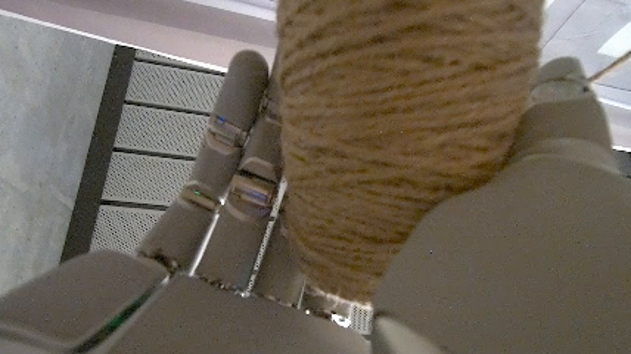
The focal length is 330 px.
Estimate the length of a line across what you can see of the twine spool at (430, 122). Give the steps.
Physical size ≈ 5.1 cm
Edge pixels: (285, 122), (516, 122)
Size in pixels = 516 − 285 = 231 px
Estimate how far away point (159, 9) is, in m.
0.552
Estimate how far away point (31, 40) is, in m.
0.861
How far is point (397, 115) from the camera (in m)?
0.067
